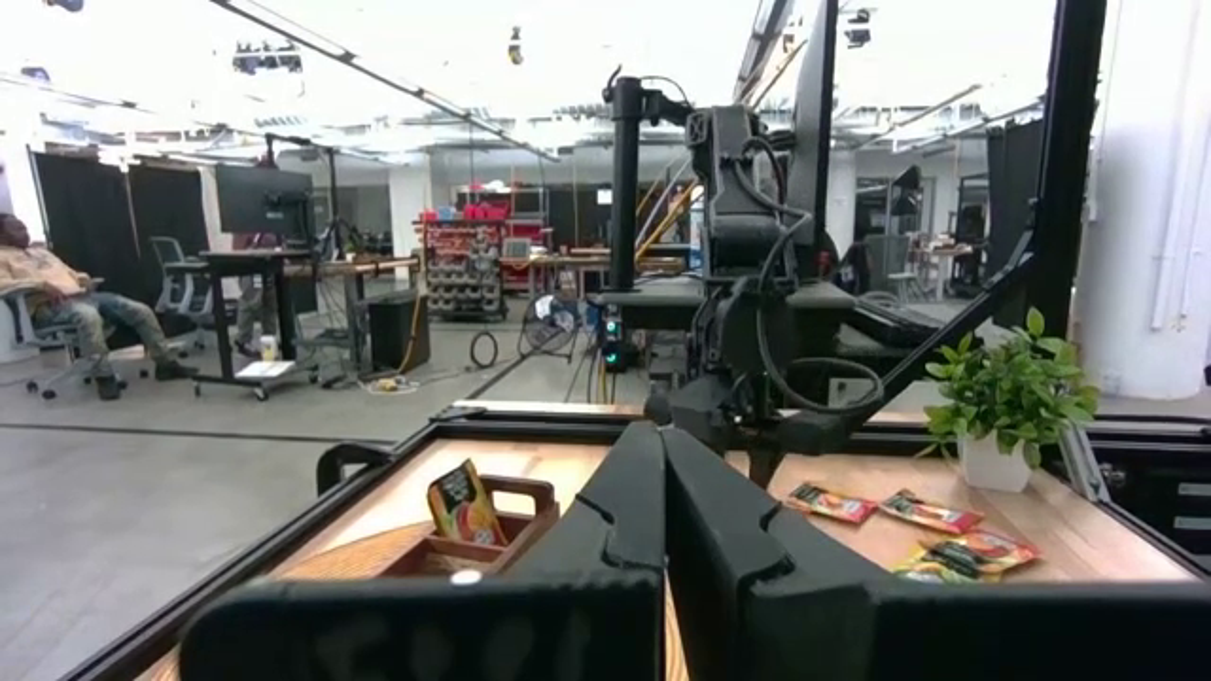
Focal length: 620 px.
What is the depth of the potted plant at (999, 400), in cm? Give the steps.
Actual span ≈ 13.9 cm
Edges: (957, 444), (1060, 339)
Span in the image = √((1060 - 957)² + (444 - 339)²) = 147 px
Depth = focal length × actual span / span in the image = 620 × 13.9 / 147 = 58.6 cm
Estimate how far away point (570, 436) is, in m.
0.763
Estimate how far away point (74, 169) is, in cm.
360.6
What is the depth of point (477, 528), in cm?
50.4
